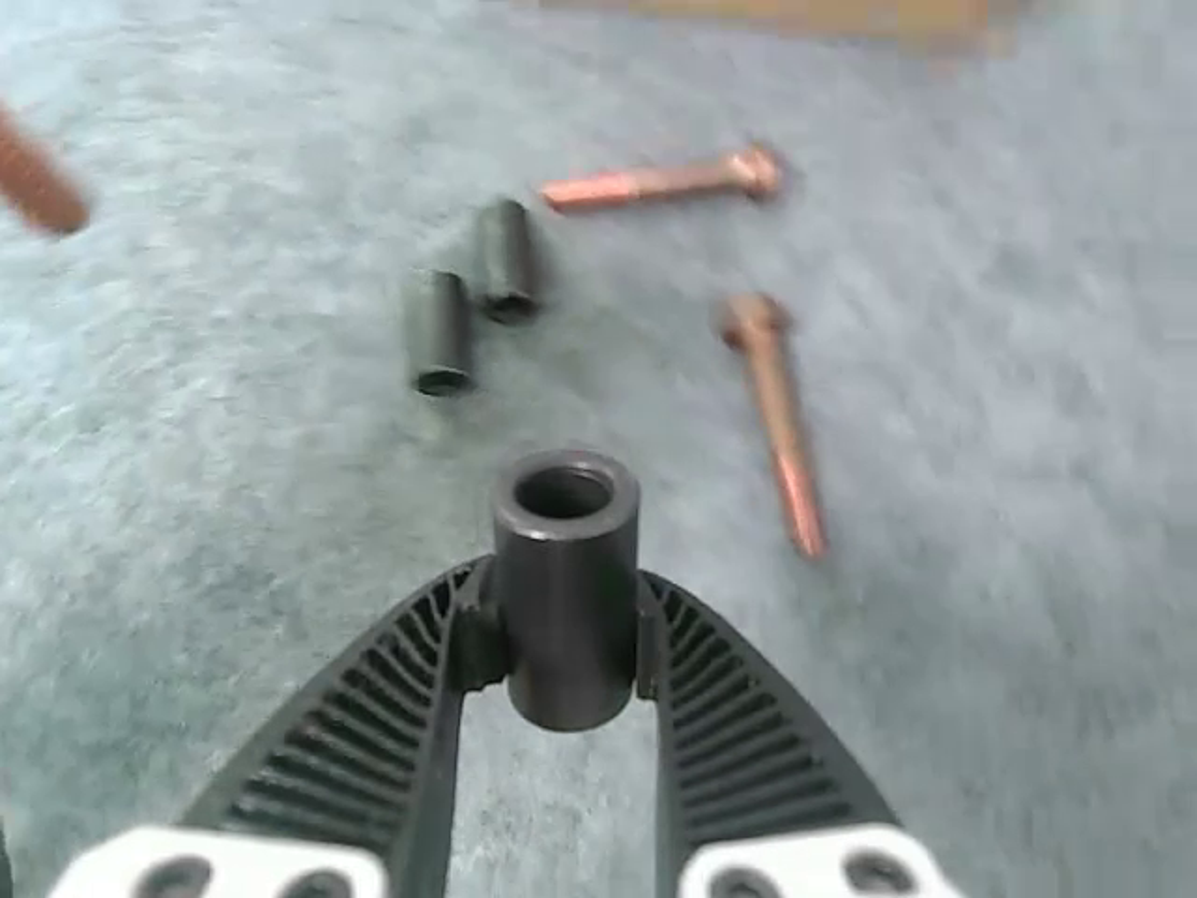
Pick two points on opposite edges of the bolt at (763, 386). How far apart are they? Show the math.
Physical size ≈ 6.4 cm
Endpoints: (749, 295), (785, 516)
Apparent size = √((785 − 749)² + (516 − 295)²) = 224 px
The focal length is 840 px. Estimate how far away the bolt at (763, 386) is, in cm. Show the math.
Depth = focal length × physical size ÷ apparent size = 840 × 6.4 ÷ 224 = 24.0 cm
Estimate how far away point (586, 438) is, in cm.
24.8
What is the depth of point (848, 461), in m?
0.238
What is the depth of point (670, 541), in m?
0.235
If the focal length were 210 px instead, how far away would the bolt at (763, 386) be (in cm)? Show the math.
Depth = focal length × physical size ÷ apparent size = 210 × 6.4 ÷ 224 = 6.0 cm
